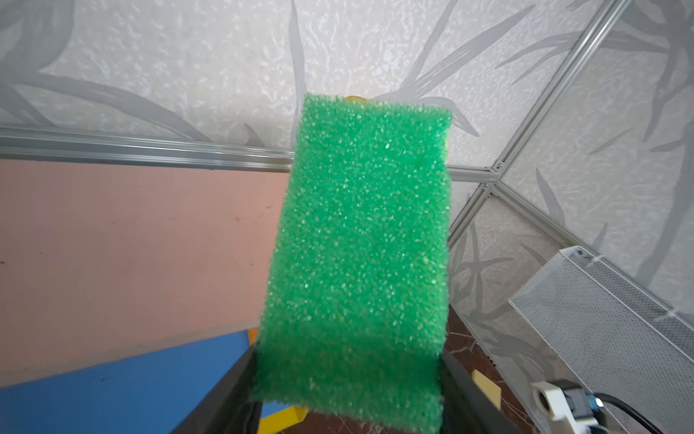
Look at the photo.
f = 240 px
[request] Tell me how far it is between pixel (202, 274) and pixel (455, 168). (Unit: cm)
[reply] 63.3 cm
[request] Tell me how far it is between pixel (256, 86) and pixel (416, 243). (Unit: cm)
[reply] 37.5 cm
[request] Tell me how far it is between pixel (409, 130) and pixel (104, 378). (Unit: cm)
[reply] 49.4 cm
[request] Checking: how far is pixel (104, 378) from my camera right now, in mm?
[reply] 335 mm
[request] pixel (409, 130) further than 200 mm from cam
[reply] no
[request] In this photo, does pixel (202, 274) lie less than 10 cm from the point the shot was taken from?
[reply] no
